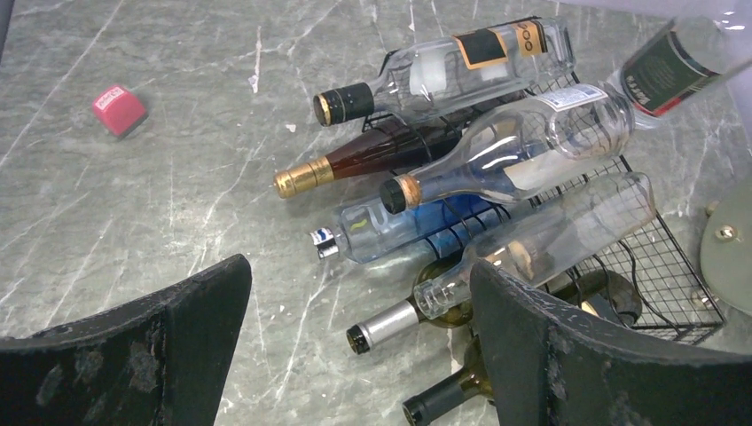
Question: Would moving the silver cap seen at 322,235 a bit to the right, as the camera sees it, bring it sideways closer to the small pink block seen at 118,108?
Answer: no

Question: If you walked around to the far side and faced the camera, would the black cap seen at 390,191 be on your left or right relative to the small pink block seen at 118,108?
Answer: left

